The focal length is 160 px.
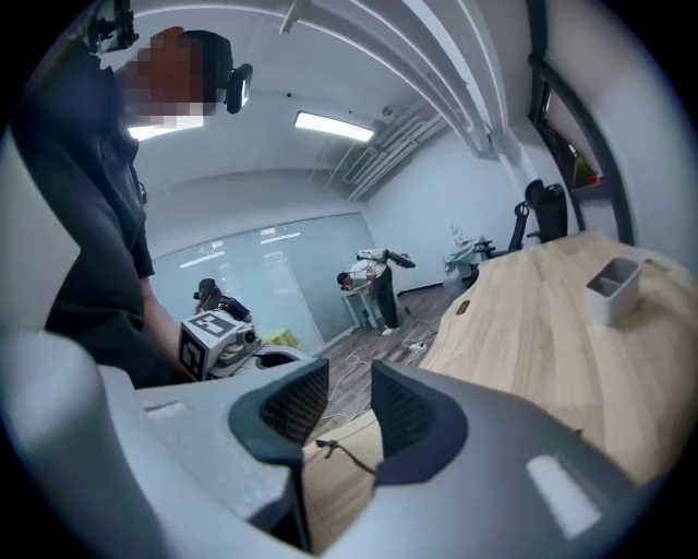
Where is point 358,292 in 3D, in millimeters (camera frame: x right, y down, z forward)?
(136, 238, 2875)

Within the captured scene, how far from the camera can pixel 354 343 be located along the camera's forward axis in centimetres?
256.3

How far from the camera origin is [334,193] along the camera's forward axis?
3637mm

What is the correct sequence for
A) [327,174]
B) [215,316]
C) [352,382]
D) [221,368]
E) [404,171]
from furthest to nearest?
1. [327,174]
2. [404,171]
3. [352,382]
4. [215,316]
5. [221,368]

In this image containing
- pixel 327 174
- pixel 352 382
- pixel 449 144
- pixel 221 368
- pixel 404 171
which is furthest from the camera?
pixel 327 174

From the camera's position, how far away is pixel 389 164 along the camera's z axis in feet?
9.35

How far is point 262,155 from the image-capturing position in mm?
2244

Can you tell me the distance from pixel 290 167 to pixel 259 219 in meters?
1.27

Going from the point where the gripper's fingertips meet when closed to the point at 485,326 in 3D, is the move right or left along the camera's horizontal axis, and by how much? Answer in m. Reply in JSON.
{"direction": "right", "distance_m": 0.378}

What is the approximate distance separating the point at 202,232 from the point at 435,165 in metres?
4.26

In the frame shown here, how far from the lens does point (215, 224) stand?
2223 millimetres

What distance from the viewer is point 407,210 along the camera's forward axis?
326.8 cm

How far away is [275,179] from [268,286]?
2193mm

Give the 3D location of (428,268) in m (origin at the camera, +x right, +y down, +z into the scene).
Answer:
(1.673, -0.227, 3.356)

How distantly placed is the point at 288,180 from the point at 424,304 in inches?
145.53

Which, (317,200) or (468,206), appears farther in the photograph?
(317,200)

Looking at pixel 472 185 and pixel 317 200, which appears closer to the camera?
pixel 472 185

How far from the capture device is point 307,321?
2.79m

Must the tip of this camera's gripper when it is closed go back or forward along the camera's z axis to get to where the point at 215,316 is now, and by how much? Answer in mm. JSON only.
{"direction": "forward", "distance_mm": 98}

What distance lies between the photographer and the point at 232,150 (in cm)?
184.2

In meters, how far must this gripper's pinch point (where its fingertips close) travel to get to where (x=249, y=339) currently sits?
0.17

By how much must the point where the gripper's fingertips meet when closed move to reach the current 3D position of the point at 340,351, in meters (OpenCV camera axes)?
(-0.148, 1.102, 2.388)

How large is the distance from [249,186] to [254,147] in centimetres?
78.8

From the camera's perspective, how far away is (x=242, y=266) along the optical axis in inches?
94.72

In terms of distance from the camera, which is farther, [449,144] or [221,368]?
[449,144]

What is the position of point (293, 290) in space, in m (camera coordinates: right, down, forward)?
(-0.988, 0.217, 2.781)

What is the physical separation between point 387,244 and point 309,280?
82.12 inches
